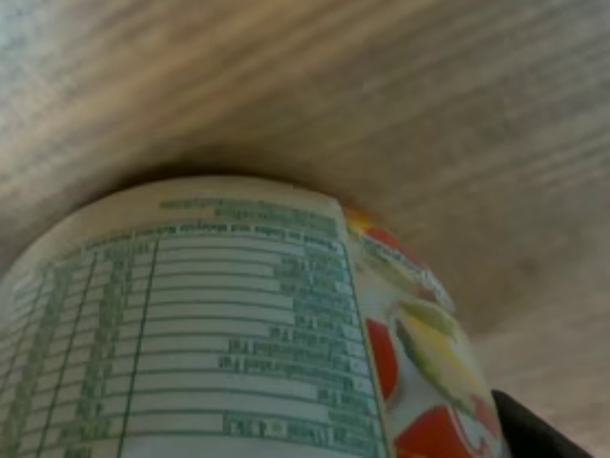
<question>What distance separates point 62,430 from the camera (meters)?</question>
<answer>approx. 0.063 meters</answer>
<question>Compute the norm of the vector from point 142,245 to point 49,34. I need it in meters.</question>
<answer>approx. 0.027 meters</answer>
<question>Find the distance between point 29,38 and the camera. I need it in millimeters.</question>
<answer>approx. 79 millimeters</answer>
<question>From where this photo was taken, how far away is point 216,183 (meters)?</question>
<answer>approx. 0.089 meters</answer>
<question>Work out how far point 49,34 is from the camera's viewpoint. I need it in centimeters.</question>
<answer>approx. 7.9 centimeters</answer>
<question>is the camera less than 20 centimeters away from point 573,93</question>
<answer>yes</answer>
